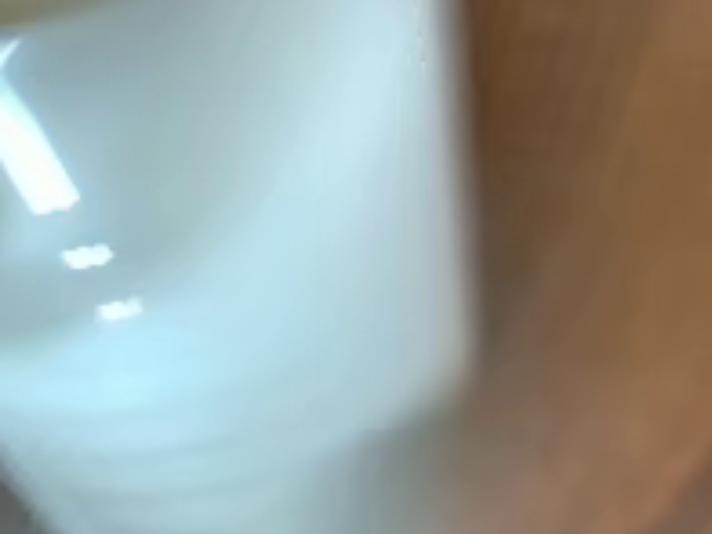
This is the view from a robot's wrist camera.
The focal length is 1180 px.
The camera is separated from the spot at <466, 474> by 7.7 inches.
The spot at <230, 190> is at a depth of 4.2 inches.
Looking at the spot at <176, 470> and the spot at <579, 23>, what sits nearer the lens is the spot at <176, 470>.
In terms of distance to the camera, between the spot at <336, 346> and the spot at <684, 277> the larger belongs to the spot at <684, 277>.
